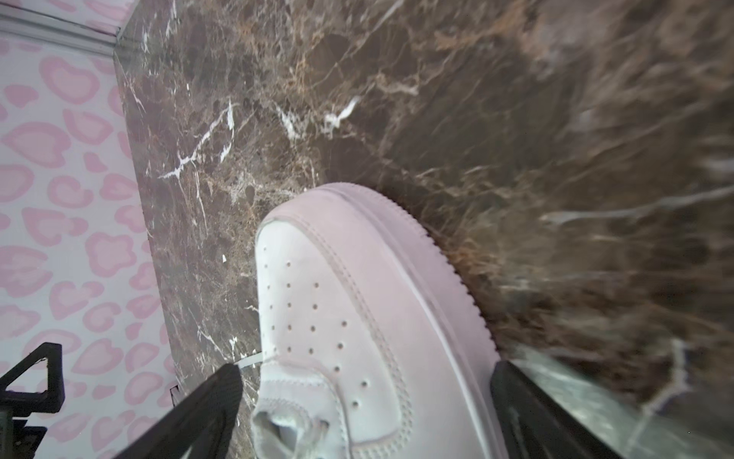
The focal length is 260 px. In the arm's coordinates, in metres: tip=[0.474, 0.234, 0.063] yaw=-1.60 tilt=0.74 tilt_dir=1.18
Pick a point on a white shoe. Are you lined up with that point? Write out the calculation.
White shoe: at (378, 345)
Going straight down, the gripper lands at: (363, 376)
Gap right in the image ~ 0.004 m
Gap up in the image ~ 0.012 m
Image right, in the arm's axes = (cos(yaw), sin(yaw)) = (cos(-1.60), sin(-1.60)) = (-0.029, -1.000)
Image up, in the arm's axes = (-sin(yaw), cos(yaw)) = (1.000, -0.029)
Move = gap right * image right + gap up * image up = 0.004 * (-0.029, -1.000) + 0.012 * (1.000, -0.029) = (0.012, -0.004) m
New position = tip + move = (0.474, 0.234) + (0.012, -0.004) = (0.486, 0.230) m
Length of the move = sqrt(0.012**2 + (-0.004)**2) = 0.013 m
Lined up (within 0.02 m)? 0.013 < 0.02, so yes
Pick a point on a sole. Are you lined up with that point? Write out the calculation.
Sole: at (452, 311)
Going straight down, the gripper lands at: (363, 376)
Gap right in the image ~ 0.020 m
Gap up in the image ~ 0.020 m
Image right, in the arm's axes = (cos(yaw), sin(yaw)) = (cos(-1.60), sin(-1.60)) = (-0.029, -1.000)
Image up, in the arm's axes = (-sin(yaw), cos(yaw)) = (1.000, -0.029)
Move = gap right * image right + gap up * image up = 0.020 * (-0.029, -1.000) + 0.020 * (1.000, -0.029) = (0.019, -0.021) m
New position = tip + move = (0.474, 0.234) + (0.019, -0.021) = (0.493, 0.213) m
Length of the move = sqrt(0.019**2 + (-0.021)**2) = 0.028 m
Lined up (within 0.02 m)? 0.028 >= 0.02, so no
